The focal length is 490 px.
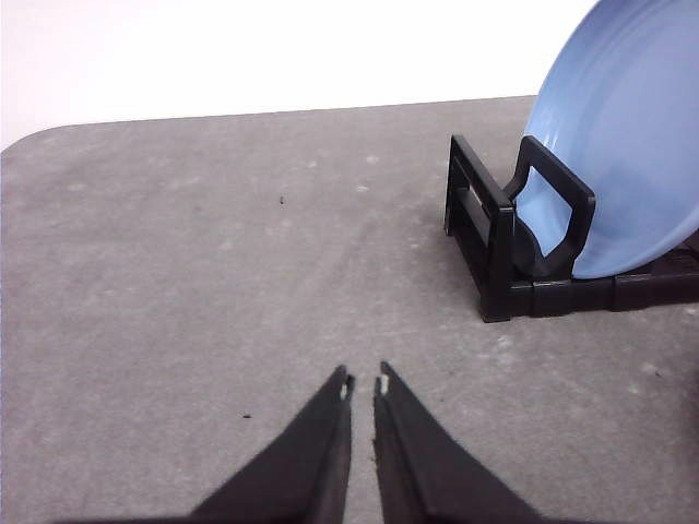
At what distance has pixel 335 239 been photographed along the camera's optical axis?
40.4 centimetres

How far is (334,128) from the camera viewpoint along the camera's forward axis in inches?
25.44

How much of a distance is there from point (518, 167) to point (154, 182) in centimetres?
36.4

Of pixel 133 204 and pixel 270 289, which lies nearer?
pixel 270 289

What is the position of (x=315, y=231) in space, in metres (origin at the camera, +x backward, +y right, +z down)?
(-0.417, -0.041, -0.025)

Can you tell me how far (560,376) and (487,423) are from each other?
0.180ft

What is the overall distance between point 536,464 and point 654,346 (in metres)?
0.116

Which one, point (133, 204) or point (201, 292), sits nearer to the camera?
point (201, 292)

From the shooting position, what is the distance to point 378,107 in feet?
2.334

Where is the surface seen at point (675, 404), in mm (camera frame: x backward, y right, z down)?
(-253, 158, 73)

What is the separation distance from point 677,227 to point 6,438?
1.151ft

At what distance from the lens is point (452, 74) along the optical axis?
2.327 feet

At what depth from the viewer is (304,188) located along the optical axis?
492mm

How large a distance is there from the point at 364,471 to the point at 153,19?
649 mm

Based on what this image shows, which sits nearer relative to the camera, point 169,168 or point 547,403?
point 547,403

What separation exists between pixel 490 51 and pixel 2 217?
0.618 metres

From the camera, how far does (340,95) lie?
0.714m

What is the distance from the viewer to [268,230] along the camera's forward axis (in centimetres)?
42.2

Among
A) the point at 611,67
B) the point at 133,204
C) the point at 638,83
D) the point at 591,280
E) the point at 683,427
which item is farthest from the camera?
the point at 133,204

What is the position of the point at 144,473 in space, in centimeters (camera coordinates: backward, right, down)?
(-23.2, -10.2, 9.8)

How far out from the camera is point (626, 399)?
0.258m

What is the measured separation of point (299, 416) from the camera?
9.8 centimetres

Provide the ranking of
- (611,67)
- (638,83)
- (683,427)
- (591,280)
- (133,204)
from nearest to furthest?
(683,427) → (591,280) → (638,83) → (611,67) → (133,204)
